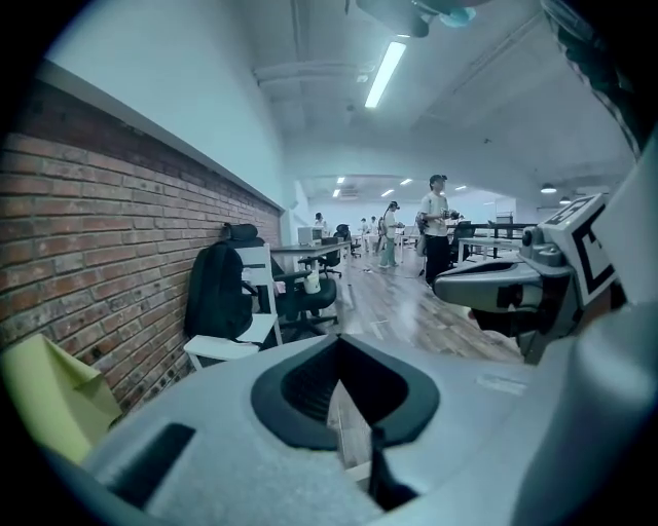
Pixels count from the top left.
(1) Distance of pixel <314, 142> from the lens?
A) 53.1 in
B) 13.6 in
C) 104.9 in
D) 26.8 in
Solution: C
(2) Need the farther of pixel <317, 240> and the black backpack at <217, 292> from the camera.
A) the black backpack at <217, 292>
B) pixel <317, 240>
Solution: B
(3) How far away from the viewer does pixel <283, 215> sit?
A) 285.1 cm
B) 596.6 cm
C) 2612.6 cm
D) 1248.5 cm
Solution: A
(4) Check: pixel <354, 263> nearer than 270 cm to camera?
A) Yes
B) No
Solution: B
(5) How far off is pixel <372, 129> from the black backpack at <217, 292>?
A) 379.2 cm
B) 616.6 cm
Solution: A
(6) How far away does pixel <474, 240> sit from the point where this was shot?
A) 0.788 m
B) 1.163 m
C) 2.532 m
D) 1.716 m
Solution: D
